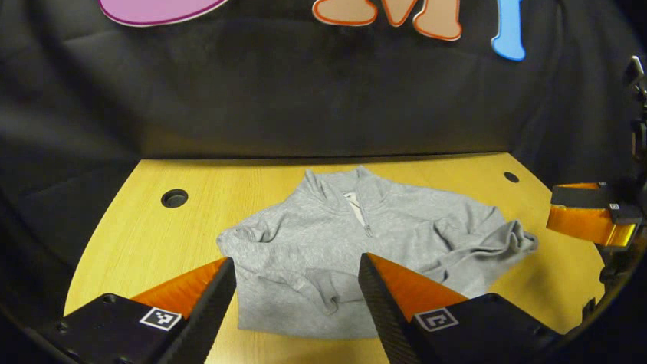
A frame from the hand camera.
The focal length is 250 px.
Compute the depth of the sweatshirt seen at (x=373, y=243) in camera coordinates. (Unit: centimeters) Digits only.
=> 37.2
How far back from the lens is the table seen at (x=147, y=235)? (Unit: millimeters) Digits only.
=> 319
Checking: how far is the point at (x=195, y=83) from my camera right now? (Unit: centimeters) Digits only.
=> 34.5
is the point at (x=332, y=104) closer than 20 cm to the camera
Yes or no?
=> no
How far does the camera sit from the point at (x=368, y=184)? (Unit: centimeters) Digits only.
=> 46.1
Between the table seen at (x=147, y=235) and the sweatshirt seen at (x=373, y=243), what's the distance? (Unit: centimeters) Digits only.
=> 36.6
